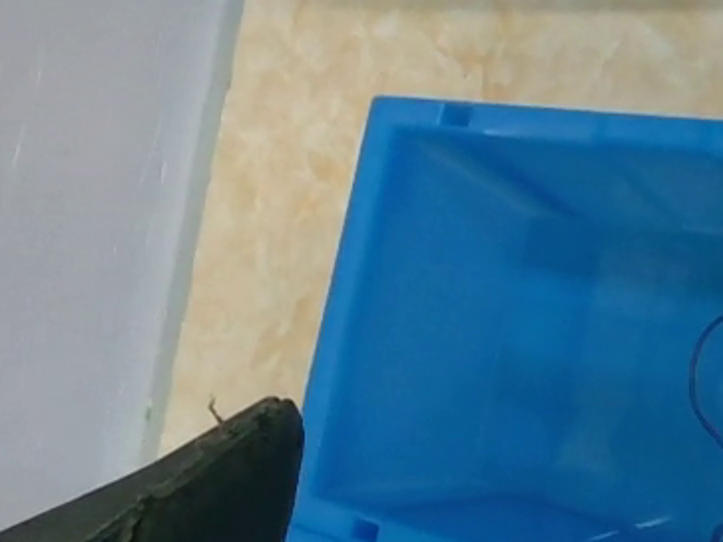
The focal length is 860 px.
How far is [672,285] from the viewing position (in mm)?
343

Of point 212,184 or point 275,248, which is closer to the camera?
point 275,248

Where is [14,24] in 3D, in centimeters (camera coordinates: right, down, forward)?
(-16.5, -11.9, 46.7)

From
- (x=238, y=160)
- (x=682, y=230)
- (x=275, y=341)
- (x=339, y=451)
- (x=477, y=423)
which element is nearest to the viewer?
(x=339, y=451)

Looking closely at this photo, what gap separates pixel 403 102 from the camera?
1.001 feet

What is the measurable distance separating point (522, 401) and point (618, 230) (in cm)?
8.6

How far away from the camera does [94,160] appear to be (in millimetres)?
506

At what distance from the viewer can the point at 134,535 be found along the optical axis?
0.318 feet

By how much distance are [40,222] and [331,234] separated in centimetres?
14.9

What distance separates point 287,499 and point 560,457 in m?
0.237

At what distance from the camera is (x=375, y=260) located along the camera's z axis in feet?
1.013

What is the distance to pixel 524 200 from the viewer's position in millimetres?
364

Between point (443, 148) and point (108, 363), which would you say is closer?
point (443, 148)

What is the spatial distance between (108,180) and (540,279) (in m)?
0.259

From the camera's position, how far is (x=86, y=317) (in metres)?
0.509

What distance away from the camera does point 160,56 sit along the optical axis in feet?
1.752

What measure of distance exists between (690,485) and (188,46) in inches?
15.04

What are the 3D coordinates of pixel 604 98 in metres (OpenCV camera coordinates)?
(0.110, -0.079, 0.381)

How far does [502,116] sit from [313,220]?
0.203 meters

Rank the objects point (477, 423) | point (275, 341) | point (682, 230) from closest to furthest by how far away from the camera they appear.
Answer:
1. point (682, 230)
2. point (477, 423)
3. point (275, 341)

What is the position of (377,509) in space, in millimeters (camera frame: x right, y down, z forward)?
(6, 81, 295)

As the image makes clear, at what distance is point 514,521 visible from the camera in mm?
313

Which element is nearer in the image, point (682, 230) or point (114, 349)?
point (682, 230)
